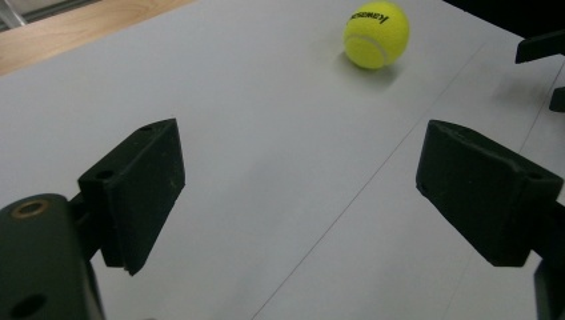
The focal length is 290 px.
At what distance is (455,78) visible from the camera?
339 millimetres

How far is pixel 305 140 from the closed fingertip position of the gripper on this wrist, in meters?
0.149

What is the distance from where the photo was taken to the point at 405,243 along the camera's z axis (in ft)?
0.700

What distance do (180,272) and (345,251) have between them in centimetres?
11.1

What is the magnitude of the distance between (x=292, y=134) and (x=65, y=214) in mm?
206

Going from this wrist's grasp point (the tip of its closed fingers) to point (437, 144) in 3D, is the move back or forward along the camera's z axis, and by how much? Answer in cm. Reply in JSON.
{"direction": "back", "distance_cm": 1.8}

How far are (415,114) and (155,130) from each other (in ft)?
0.895

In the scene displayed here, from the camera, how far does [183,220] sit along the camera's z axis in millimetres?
200

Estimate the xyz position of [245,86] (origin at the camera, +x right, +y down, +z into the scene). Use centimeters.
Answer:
(-3.6, -7.3, 28.5)

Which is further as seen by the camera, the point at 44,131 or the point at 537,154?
the point at 537,154

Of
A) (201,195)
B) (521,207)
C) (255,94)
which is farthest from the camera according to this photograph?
(255,94)

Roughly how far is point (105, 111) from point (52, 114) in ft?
0.135

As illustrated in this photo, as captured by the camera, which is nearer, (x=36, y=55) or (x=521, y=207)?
(x=521, y=207)

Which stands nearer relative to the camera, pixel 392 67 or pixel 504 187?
pixel 504 187

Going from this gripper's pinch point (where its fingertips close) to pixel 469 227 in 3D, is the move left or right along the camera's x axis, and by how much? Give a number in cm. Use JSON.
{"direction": "right", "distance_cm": 4.7}

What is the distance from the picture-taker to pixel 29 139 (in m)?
0.222

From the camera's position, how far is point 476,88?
1.095ft

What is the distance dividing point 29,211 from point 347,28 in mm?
303

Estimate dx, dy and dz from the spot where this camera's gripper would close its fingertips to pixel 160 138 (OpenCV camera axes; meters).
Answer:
(-0.041, -0.002, -0.022)

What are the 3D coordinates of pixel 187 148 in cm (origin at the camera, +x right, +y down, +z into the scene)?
(-7.7, -0.9, 23.4)

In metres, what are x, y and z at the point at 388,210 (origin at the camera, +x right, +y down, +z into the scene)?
(0.083, 0.039, 0.227)

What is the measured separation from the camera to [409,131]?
280 mm

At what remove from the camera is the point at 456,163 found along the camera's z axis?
0.272 ft

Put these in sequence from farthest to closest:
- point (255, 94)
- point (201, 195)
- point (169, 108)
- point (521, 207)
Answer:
1. point (255, 94)
2. point (169, 108)
3. point (201, 195)
4. point (521, 207)

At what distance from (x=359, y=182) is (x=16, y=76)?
1.044 feet

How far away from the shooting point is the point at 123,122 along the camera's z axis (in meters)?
0.242

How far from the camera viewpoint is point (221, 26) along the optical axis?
33.8cm
